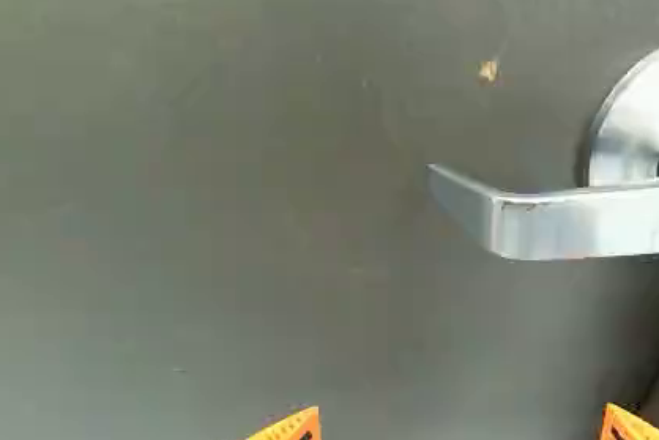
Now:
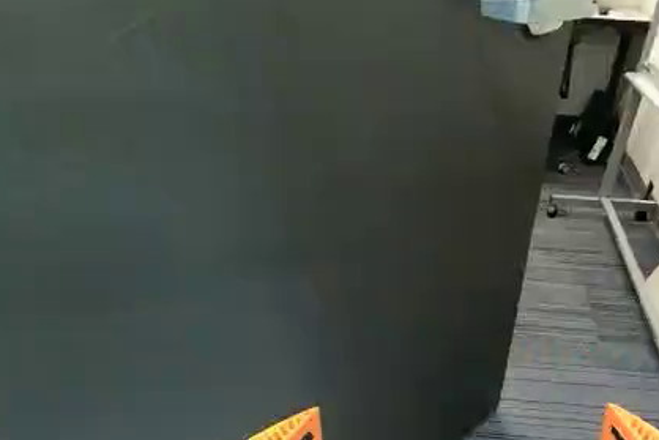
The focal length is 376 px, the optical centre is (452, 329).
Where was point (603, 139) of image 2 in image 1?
hidden
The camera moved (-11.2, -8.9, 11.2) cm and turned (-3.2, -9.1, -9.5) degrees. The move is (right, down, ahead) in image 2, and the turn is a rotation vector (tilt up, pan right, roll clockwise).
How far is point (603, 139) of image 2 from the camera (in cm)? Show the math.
Match in image 1: hidden, so can't triangulate
Estimated depth ≈ 242.6 cm
